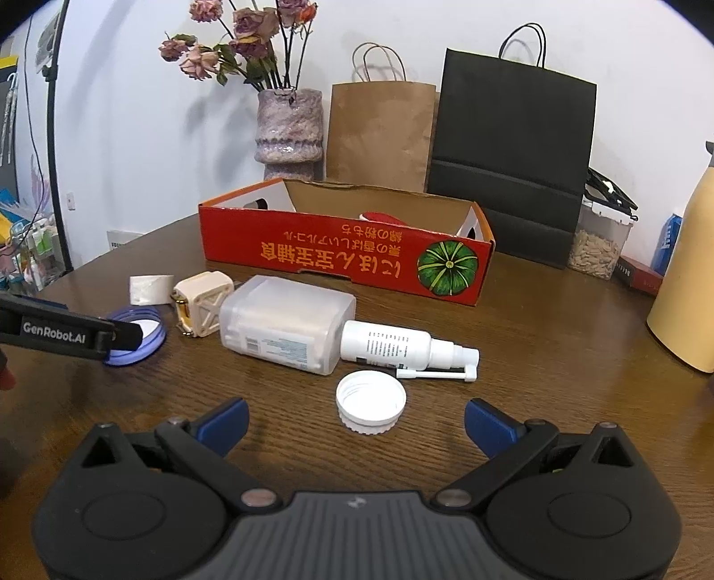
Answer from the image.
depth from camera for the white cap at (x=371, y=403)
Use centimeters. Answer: That's 18.4 centimeters.
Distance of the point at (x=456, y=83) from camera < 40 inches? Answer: Yes
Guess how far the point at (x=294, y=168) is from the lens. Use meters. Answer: The point at (x=294, y=168) sits about 0.564 meters away.
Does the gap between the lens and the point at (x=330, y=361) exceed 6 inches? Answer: Yes
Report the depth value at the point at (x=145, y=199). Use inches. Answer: I'd estimate 34.0 inches.
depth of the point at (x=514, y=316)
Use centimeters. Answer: I'd say 31.6 centimeters.
